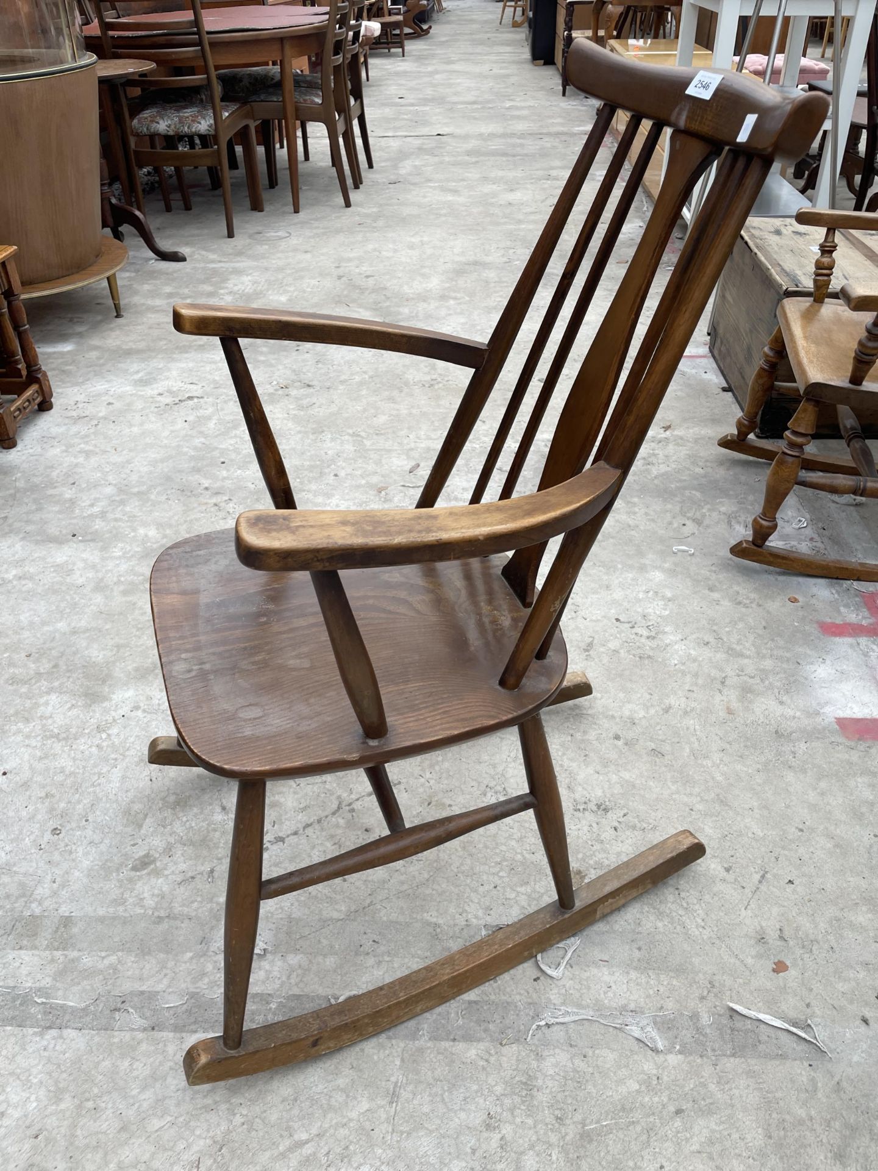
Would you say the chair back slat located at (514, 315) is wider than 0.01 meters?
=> yep
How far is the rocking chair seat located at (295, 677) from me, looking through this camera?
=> I'd estimate 1.33 meters.
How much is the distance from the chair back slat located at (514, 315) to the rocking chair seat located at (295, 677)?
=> About 0.47 meters, straight-line.
